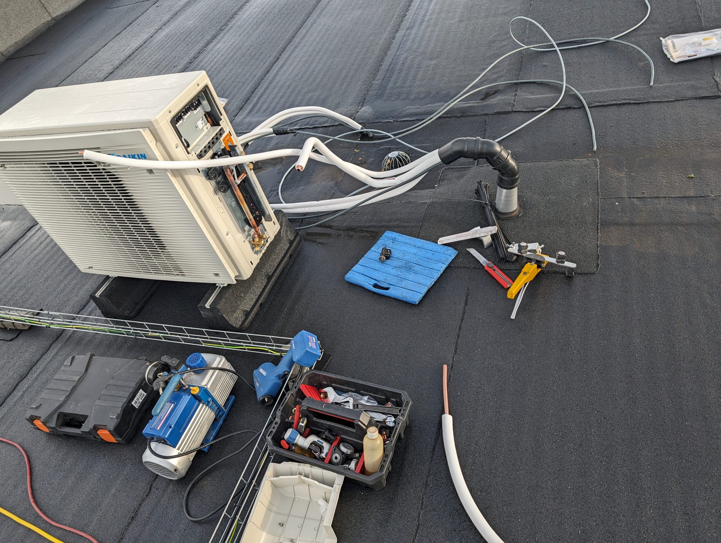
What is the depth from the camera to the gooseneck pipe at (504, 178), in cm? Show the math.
Edges: (448, 142), (520, 214)
Physical size across the view ≈ 43.2 cm
Size in the image = sqrt((520 - 448)^2 + (214 - 142)^2) = 102 px
Focal length ≈ 500 px
Depth = focal length * physical size / size in the image = 500 * 43.2 / 102 = 211.8 cm
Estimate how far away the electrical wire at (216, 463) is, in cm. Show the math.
Edges: (255, 430), (190, 520)
Physical size across the view ≈ 34.8 cm
Size in the image = sqrt((255 - 190)^2 + (520 - 430)^2) = 111 px
Depth = focal length * physical size / size in the image = 500 * 34.8 / 111 = 156.8 cm
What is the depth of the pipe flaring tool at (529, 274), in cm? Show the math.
Edges: (513, 242), (513, 318)
Physical size across the view ≈ 27.2 cm
Size in the image = 318 - 242 = 76 px
Depth = focal length * physical size / size in the image = 500 * 27.2 / 76 = 178.9 cm
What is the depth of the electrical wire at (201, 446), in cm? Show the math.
Edges: (147, 447), (255, 438)
Physical size across the view ≈ 34.7 cm
Size in the image = sqrt((255 - 147)^2 + (447 - 438)^2) = 108 px
Depth = focal length * physical size / size in the image = 500 * 34.7 / 108 = 160.6 cm
